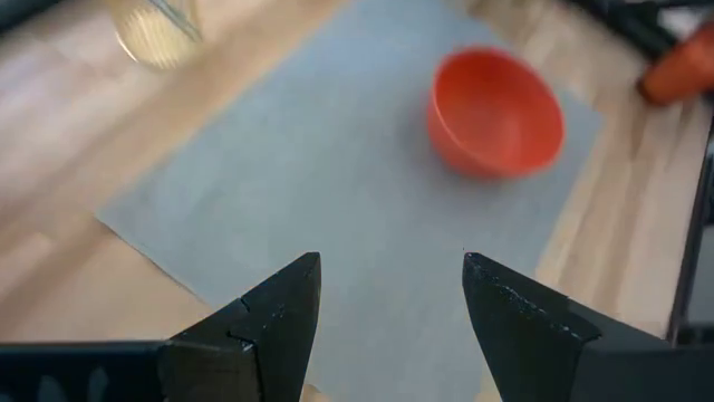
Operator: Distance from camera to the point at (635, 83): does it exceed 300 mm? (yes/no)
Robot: Yes
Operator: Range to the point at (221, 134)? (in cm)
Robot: Approximately 36.1 cm
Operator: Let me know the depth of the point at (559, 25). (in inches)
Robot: Approximately 21.3 in
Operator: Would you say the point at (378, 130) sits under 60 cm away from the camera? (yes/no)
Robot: Yes
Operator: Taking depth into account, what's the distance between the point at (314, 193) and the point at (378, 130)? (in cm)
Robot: Approximately 10.8 cm
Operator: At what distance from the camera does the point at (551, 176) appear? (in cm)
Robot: Approximately 43.8 cm
